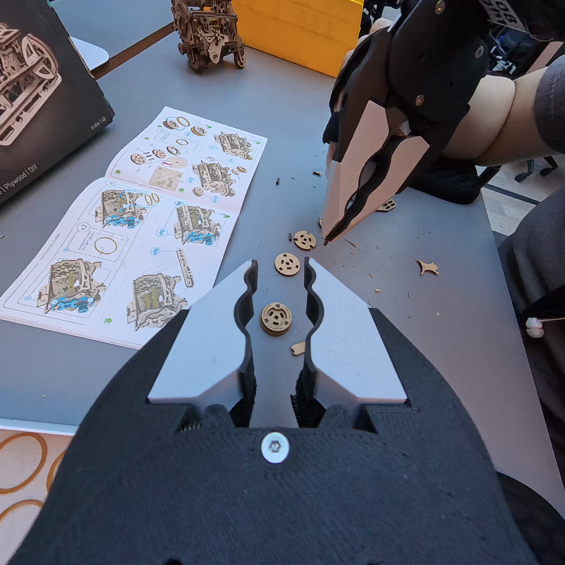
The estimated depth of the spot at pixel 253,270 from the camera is 12.2 cm.
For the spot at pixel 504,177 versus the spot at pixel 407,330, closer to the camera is the spot at pixel 407,330.
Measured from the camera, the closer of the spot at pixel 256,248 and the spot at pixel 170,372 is the spot at pixel 170,372.
